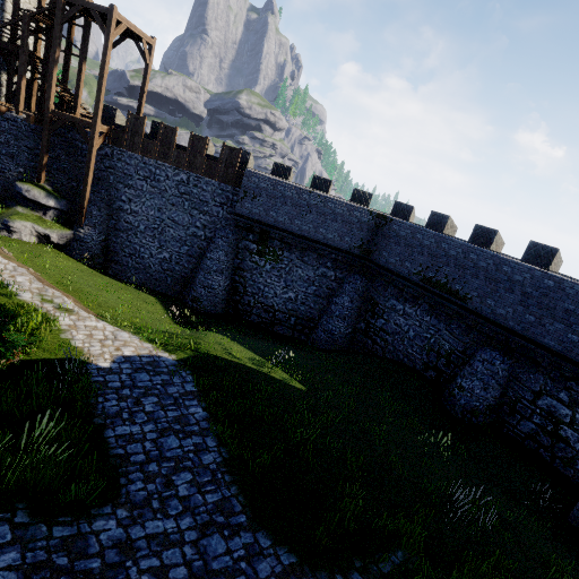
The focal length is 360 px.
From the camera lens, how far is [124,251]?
23682mm

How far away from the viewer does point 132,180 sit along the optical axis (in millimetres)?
22418

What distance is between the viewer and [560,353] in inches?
510

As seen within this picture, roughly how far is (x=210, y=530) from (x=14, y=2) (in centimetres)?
3023

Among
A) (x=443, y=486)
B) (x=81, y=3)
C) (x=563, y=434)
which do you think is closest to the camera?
(x=443, y=486)

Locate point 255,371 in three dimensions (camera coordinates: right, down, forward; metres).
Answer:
(-1.26, 3.01, 13.46)

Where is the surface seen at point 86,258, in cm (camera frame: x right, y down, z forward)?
(-1254, -196, 2274)

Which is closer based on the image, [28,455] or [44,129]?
[28,455]

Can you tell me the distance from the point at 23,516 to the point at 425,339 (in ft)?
53.3

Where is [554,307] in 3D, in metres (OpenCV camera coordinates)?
(9.90, 0.63, 13.23)

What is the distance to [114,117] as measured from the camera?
2548cm

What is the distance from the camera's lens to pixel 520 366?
47.4ft

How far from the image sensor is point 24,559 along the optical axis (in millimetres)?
5459

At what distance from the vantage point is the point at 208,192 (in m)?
21.8

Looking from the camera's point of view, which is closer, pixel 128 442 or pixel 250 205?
pixel 128 442

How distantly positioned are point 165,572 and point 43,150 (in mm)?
23643

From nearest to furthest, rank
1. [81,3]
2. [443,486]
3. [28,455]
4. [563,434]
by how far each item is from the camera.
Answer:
[28,455] < [443,486] < [563,434] < [81,3]

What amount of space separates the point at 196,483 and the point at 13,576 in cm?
345

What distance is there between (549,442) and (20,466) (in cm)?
1649

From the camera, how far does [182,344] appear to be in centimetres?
1359

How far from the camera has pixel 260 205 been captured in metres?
20.9

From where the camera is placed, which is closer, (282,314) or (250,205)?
(250,205)

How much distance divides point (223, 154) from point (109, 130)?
7.12m
